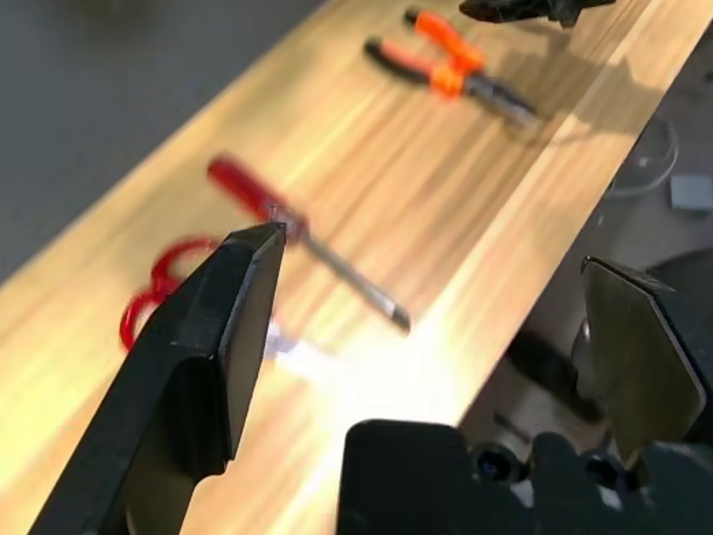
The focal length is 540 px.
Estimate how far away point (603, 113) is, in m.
0.39
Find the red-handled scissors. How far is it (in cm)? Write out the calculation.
Position in the image: (167, 277)
Opposite edges: (119, 332), (201, 236)
Apparent size = sqrt((201 - 119)**2 + (332 - 236)**2) = 126 px
Physical size ~ 7.7 cm
Depth = focal length * physical size / apparent size = 540 * 7.7 / 126 = 33.0 cm
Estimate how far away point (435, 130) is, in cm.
39.9
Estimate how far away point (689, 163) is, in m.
1.04
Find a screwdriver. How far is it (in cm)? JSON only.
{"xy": [258, 198], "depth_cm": 37.1}
